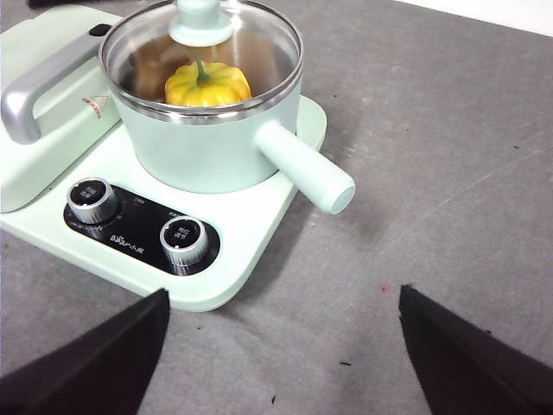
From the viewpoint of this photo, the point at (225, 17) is two hundred ninety-five millimetres away.
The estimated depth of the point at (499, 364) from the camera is seventy-seven millimetres.
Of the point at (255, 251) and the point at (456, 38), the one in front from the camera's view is the point at (255, 251).
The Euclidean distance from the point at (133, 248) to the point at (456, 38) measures five hundred seventy millimetres.
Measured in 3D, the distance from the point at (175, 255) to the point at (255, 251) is sixty millimetres.
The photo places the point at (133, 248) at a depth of two hundred ninety-nine millimetres.
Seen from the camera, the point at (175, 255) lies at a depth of two hundred eighty millimetres.
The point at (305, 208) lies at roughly three hundred ninety-eight millimetres from the camera.
